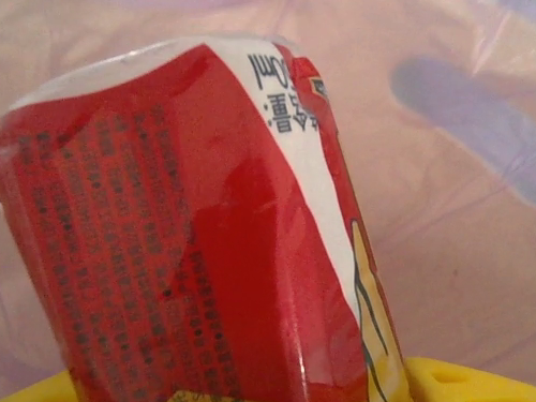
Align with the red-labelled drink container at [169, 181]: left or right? Left
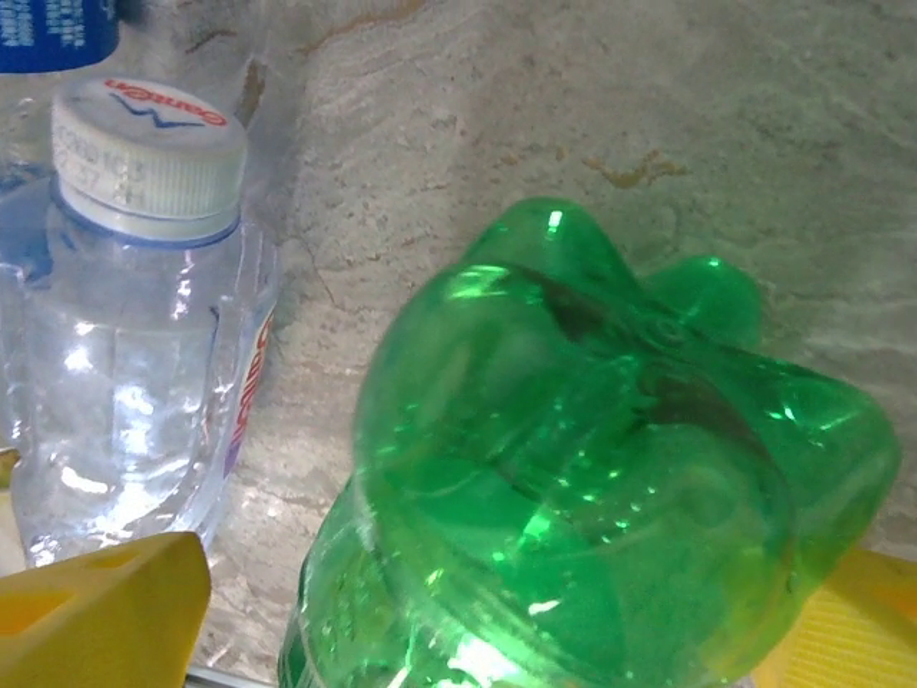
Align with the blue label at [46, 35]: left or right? Left
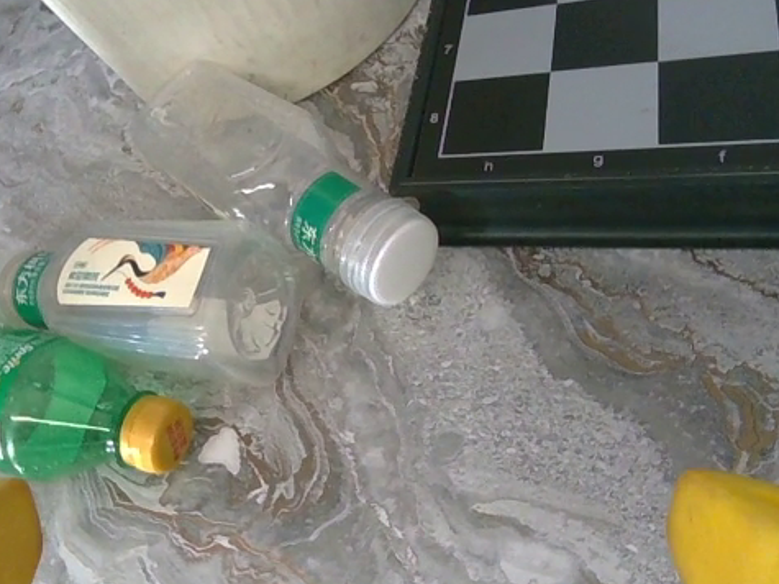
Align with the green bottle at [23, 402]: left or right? Left
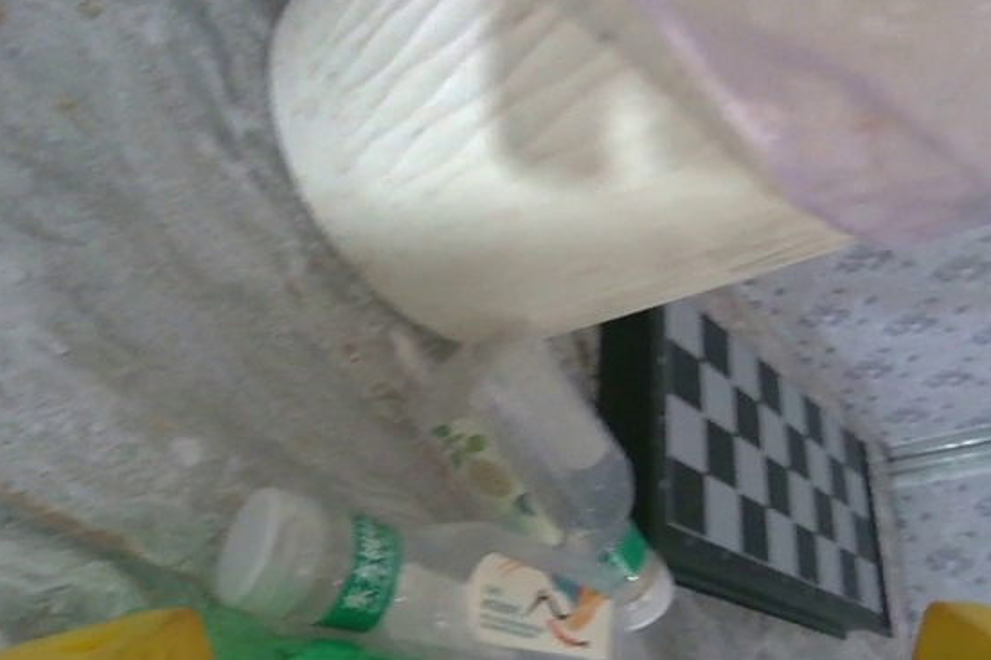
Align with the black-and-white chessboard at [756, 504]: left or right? Right
